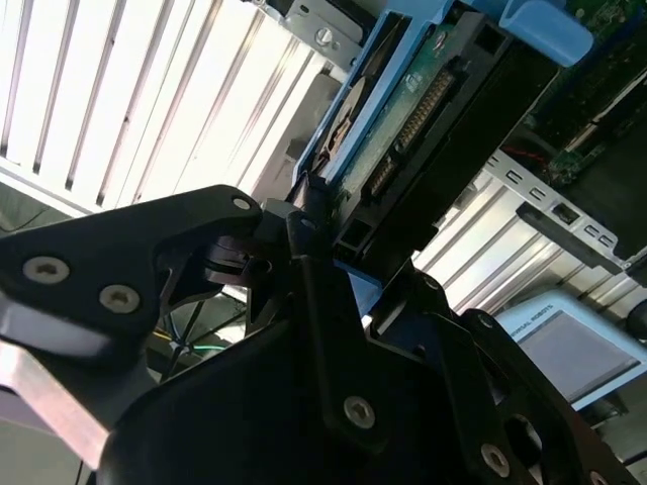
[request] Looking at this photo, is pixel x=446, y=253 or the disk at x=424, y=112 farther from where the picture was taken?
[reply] pixel x=446, y=253
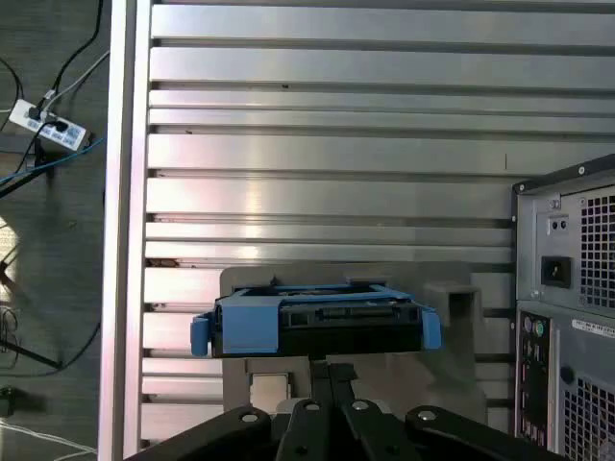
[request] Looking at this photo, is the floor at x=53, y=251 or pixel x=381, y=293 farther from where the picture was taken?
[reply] the floor at x=53, y=251
